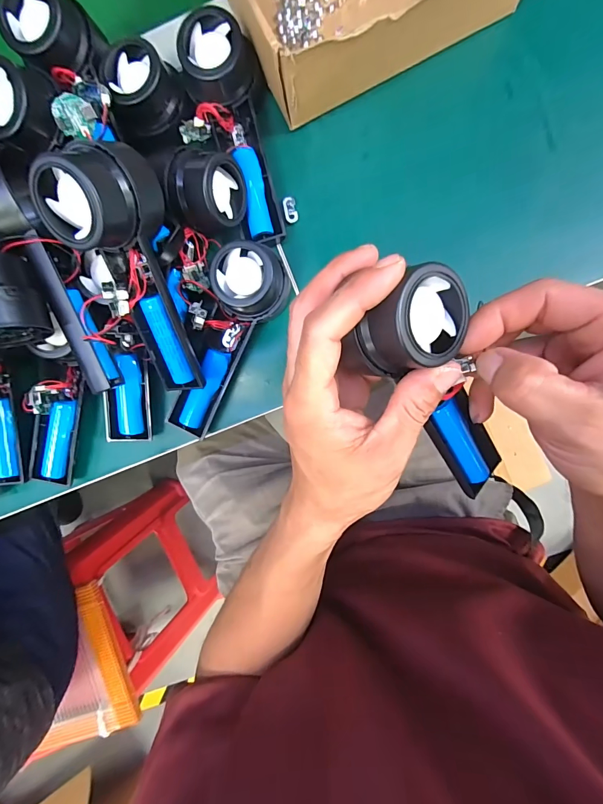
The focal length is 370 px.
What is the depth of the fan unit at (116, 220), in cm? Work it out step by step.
Edge pixels: (33, 161), (203, 384)
True size ≈ 19.0 cm
Size in the image = √((203 − 33)² + (384 − 161)²) = 280 px
Depth = focal length × true size / size in the image = 370 × 19.0 / 280 = 25.1 cm
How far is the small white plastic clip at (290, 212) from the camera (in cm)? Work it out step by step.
Edge pixels: (287, 196), (293, 224)
True size ≈ 2.4 cm
Size in the image = √((293 − 287)² + (224 − 196)²) = 29 px
Depth = focal length × true size / size in the image = 370 × 2.4 / 29 = 30.6 cm
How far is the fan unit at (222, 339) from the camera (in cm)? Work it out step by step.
Edge pixels: (256, 242), (203, 437)
True size ≈ 16.2 cm
Size in the image = √((256 − 203)² + (437 − 242)²) = 202 px
Depth = focal length × true size / size in the image = 370 × 16.2 / 202 = 29.7 cm
